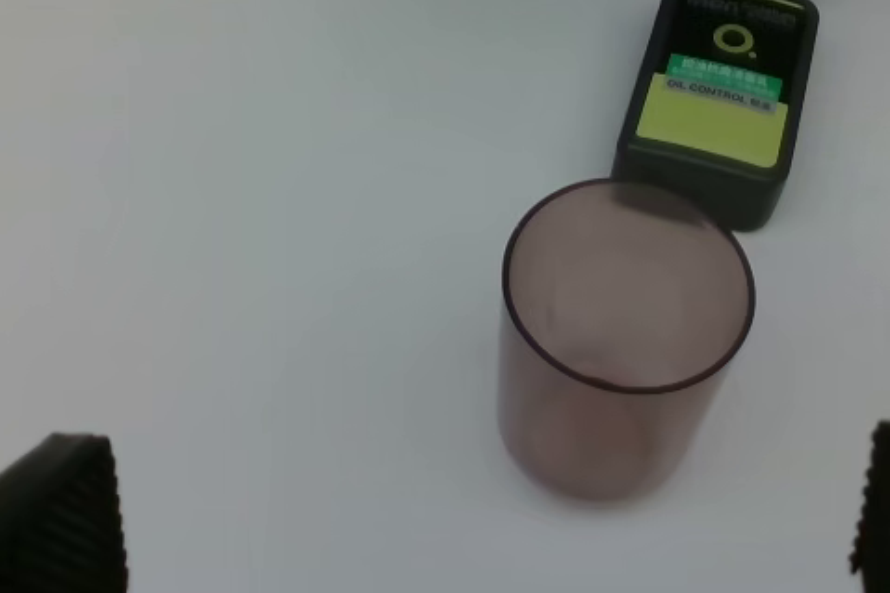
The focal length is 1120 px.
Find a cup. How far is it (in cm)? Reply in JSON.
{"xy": [628, 289], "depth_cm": 36.0}
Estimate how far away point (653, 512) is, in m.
0.38
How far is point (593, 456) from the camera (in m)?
0.34
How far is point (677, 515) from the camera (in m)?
0.38
